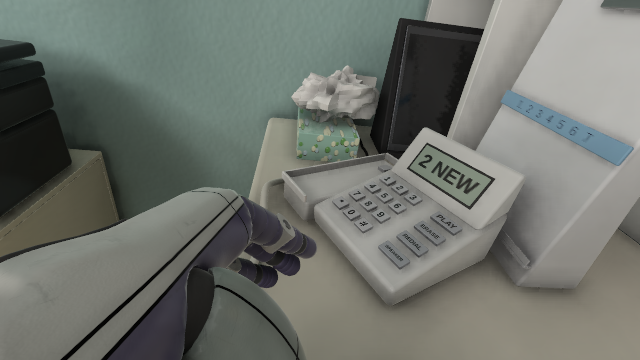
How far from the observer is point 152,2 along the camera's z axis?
2.124 ft

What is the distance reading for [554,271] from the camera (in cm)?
36.2

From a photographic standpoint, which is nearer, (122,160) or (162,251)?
(162,251)

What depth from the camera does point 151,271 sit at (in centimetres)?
6.5

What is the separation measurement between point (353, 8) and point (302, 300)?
0.612 m

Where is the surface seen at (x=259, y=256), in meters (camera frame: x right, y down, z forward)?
(-0.036, 0.045, 0.185)

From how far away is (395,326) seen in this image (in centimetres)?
30.9

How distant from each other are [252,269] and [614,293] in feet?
1.509

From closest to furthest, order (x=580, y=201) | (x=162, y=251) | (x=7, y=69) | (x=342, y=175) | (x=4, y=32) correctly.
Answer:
(x=162, y=251) → (x=580, y=201) → (x=342, y=175) → (x=7, y=69) → (x=4, y=32)

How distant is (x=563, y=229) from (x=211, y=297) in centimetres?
38.5

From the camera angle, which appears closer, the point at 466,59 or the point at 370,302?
the point at 370,302

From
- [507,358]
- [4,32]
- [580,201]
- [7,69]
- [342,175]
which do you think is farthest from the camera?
[4,32]

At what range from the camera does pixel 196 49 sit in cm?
69.8

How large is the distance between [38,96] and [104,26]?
198 millimetres

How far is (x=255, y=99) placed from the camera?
76.2 cm

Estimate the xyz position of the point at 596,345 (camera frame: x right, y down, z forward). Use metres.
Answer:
(0.282, 0.169, 0.318)

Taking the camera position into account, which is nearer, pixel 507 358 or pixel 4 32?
pixel 507 358

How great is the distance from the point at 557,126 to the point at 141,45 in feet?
2.562

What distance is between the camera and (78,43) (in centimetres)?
67.9

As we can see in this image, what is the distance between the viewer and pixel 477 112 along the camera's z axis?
1.678ft

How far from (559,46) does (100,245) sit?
0.502 meters

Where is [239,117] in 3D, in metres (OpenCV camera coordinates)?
(-0.202, -0.157, 0.783)

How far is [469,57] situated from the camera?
0.601 m
